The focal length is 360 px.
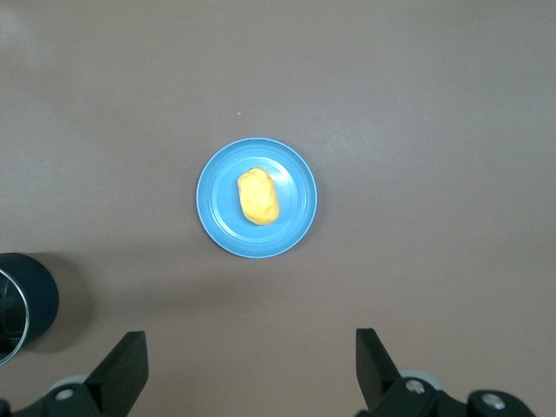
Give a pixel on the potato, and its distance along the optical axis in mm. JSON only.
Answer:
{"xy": [256, 196], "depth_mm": 555}

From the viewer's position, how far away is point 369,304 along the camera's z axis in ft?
2.04

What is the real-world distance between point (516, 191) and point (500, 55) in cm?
23.3

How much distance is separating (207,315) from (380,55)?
0.53 meters

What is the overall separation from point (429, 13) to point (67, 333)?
828mm

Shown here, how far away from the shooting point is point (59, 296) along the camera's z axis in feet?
1.98

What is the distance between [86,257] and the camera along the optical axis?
60.3 cm

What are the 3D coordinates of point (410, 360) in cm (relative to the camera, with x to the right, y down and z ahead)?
(23.4, 26.9, 62.8)

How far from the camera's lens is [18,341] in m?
0.57

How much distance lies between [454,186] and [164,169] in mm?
495

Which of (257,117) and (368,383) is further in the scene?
(257,117)

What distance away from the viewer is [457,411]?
0.330ft

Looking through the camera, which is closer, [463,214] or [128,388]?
[128,388]

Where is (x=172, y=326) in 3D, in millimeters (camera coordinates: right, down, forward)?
(-183, 205, 614)

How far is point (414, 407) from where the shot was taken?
0.313ft

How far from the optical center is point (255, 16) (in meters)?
0.58

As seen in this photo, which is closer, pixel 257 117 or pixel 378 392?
pixel 378 392

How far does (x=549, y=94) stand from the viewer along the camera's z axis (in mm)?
604
